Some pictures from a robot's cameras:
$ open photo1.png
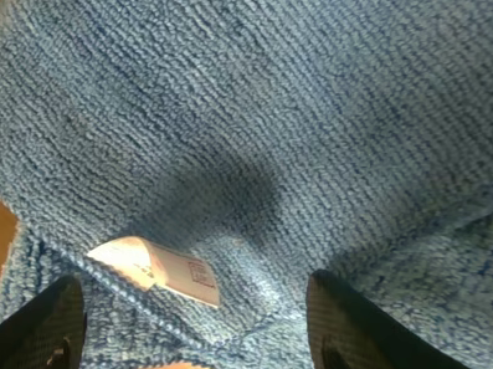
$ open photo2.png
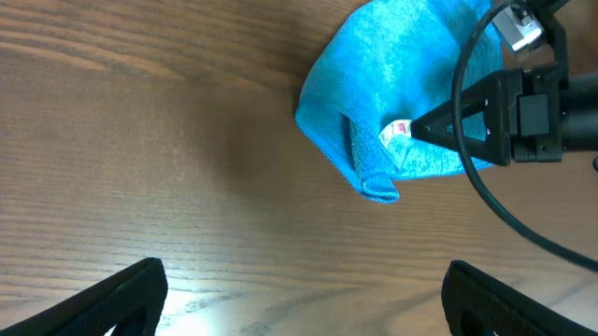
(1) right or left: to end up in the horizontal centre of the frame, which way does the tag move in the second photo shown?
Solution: left
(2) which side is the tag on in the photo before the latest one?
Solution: left
